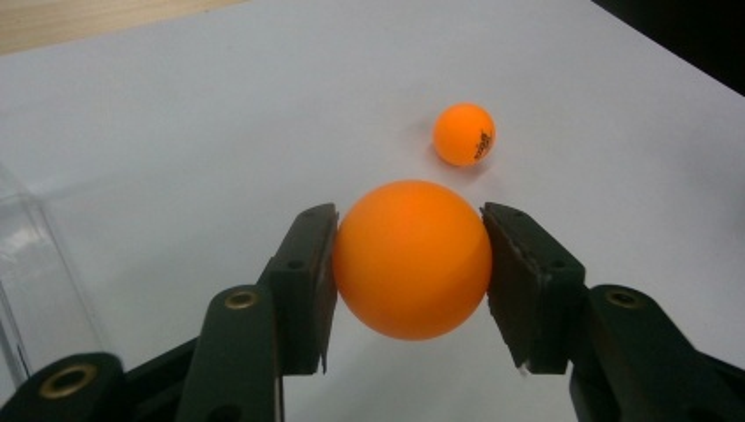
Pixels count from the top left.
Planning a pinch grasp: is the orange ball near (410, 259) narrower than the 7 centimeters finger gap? yes
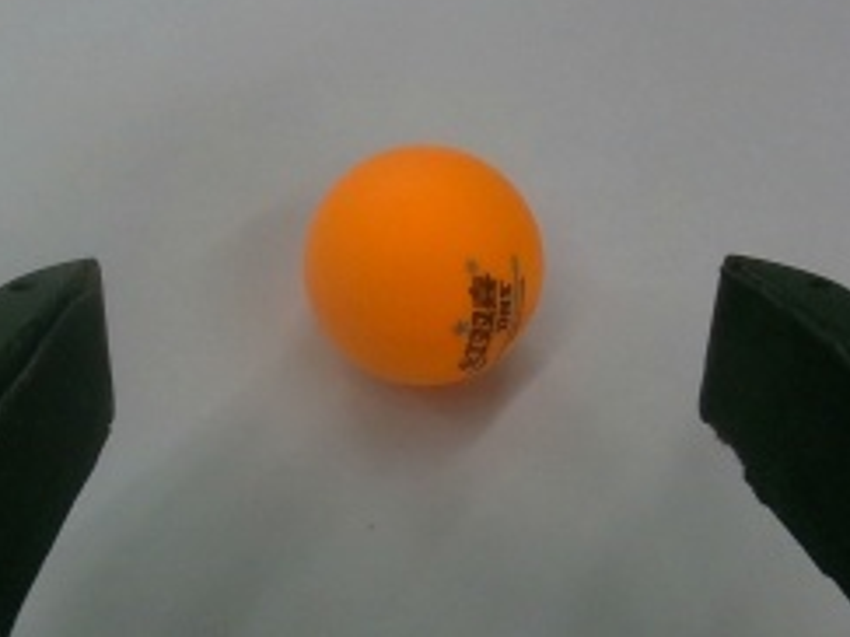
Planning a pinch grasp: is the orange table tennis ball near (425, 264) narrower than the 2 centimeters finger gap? no
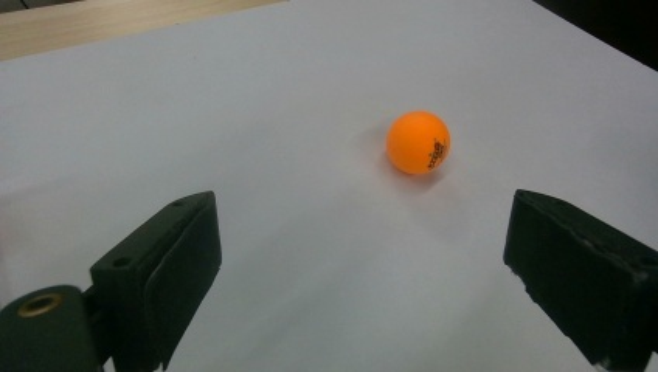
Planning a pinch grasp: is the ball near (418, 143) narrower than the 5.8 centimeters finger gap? yes
